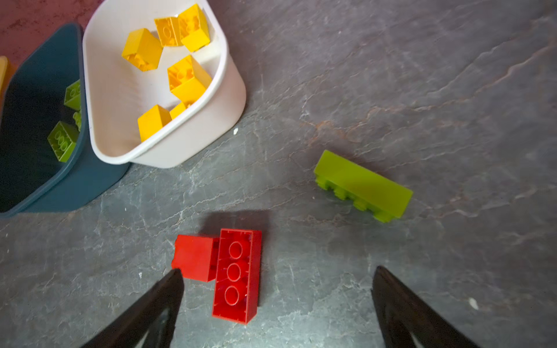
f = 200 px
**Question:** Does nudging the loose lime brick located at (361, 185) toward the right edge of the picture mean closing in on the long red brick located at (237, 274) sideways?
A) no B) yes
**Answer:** A

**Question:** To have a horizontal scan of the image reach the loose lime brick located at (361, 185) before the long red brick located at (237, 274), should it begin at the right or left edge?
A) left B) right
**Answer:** B

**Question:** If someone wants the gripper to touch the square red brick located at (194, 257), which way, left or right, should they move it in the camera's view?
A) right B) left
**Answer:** B

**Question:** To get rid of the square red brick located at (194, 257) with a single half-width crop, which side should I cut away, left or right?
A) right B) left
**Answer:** B

